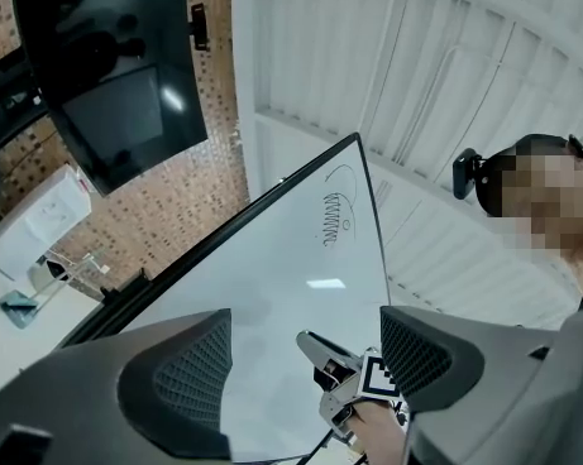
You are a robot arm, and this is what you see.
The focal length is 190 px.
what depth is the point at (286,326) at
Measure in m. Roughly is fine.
0.4 m

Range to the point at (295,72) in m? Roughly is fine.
1.6 m

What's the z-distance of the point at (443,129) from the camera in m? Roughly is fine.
1.1 m

